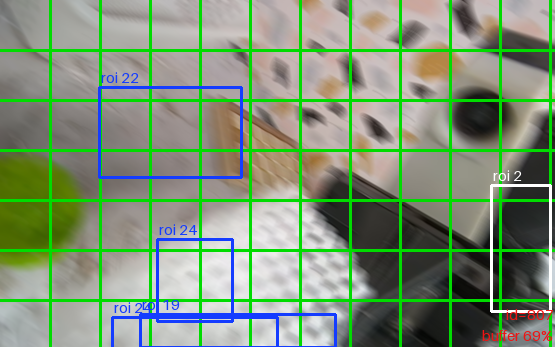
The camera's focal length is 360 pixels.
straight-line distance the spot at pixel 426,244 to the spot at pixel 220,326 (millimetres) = 110
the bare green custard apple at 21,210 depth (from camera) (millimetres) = 204
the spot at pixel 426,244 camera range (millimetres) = 171
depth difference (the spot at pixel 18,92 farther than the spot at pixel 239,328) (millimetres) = 193
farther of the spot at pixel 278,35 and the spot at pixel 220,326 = spot at pixel 278,35
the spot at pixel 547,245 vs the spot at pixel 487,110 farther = spot at pixel 547,245
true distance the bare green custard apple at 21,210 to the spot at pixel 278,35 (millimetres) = 615
